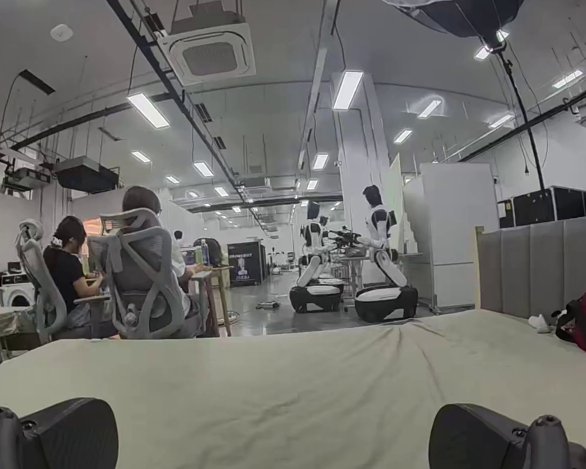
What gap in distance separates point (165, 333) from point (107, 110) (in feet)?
16.835

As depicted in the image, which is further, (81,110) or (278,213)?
(278,213)

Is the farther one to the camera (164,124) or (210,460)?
(164,124)

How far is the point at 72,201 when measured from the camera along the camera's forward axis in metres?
6.191

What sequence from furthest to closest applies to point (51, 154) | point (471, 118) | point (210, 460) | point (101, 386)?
point (471, 118)
point (51, 154)
point (101, 386)
point (210, 460)

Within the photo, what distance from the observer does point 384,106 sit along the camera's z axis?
6.715 m

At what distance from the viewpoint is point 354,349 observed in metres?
0.804

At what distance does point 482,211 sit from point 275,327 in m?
2.930

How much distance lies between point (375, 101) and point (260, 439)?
7240 mm

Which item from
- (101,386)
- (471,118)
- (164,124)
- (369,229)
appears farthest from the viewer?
(471,118)

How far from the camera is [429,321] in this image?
3.380 ft

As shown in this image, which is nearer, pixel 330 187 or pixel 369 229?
pixel 369 229

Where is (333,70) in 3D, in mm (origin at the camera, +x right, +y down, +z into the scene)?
(944, -3735, 5792)

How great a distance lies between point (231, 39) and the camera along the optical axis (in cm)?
277.4

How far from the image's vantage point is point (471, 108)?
22.129ft

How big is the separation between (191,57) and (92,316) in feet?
10.298

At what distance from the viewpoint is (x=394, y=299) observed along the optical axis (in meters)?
2.916

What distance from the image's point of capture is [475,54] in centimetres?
480.0

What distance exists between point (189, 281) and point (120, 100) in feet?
19.324

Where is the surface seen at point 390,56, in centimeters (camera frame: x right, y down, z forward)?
(217.4, -397.4, 534.3)

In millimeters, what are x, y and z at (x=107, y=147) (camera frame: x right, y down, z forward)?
(-4909, -2506, 6403)

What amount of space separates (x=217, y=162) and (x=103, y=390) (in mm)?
7668

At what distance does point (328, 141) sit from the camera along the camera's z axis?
737.5cm
